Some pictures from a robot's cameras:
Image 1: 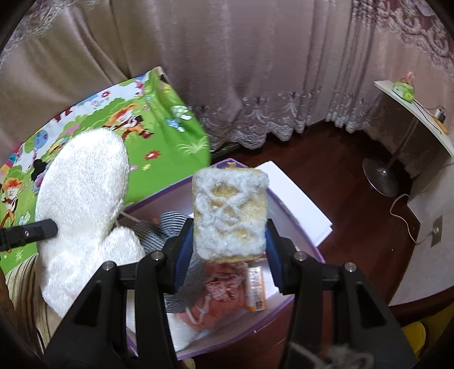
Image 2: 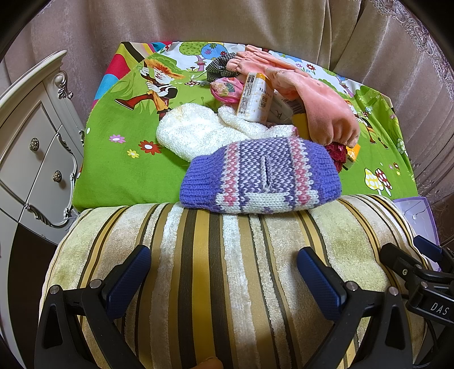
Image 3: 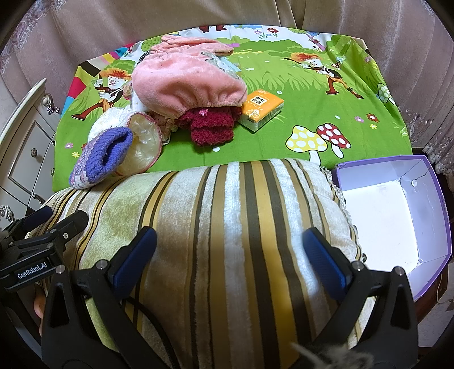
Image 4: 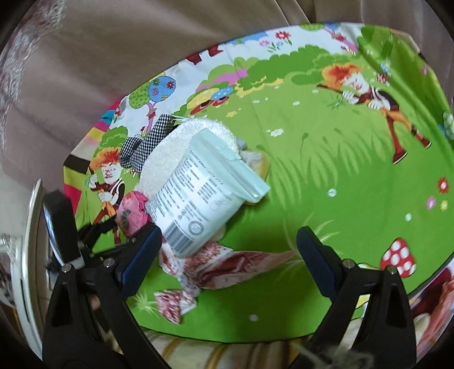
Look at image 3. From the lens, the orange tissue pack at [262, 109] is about 9.4 inches away.
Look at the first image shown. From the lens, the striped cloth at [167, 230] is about 8.6 inches away.
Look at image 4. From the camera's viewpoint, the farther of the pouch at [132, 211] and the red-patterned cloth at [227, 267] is the pouch.
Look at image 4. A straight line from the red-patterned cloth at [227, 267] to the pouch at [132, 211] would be 6.2 inches long.
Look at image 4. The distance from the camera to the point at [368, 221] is 6.0 inches.
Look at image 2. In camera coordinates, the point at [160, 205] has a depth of 6.3 inches.
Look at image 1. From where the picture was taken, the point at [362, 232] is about 31.7 inches away.
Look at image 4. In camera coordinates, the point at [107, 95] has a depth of 17.4 inches.
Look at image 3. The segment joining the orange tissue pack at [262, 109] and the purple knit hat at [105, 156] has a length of 8.3 inches.
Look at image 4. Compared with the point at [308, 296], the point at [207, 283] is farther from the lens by 1.5 inches.
